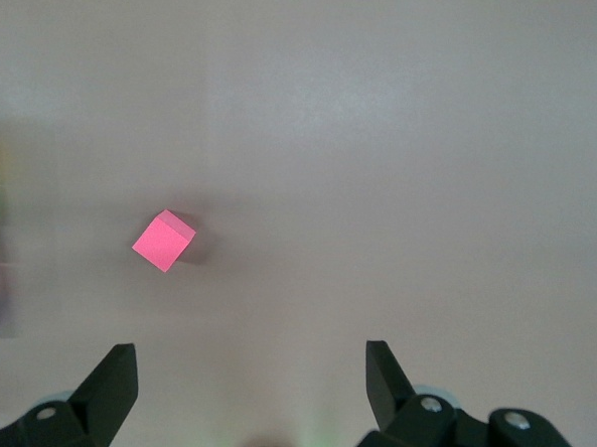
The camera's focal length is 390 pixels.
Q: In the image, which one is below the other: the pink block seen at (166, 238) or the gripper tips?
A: the gripper tips
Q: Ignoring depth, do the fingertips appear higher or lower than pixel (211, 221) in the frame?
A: lower
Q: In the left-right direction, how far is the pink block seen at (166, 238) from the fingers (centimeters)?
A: left: 14.4
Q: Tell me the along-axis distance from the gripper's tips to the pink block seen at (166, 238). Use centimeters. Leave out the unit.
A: 39.4
